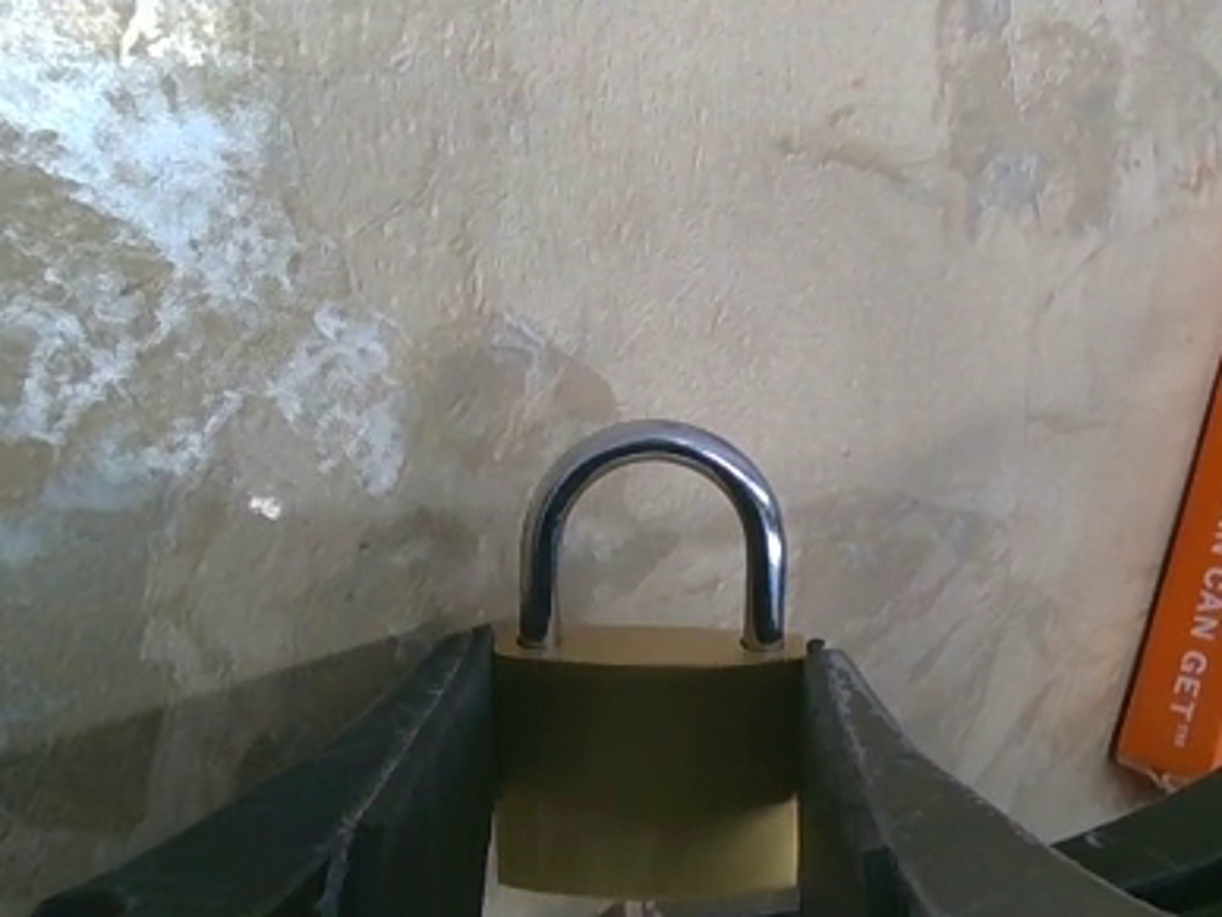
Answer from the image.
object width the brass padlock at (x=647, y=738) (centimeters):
3.4
